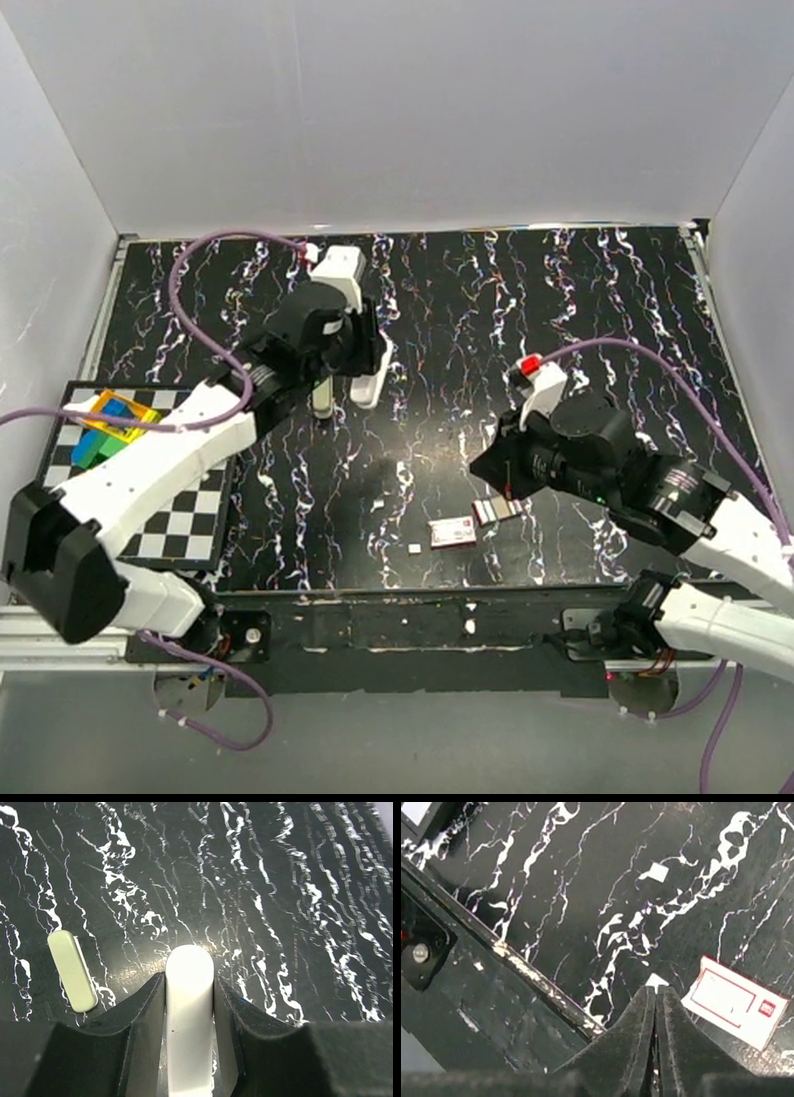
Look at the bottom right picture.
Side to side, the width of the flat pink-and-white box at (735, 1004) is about 38 mm.
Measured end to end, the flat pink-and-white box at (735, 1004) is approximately 64 mm.
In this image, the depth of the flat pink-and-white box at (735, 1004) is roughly 320 mm.
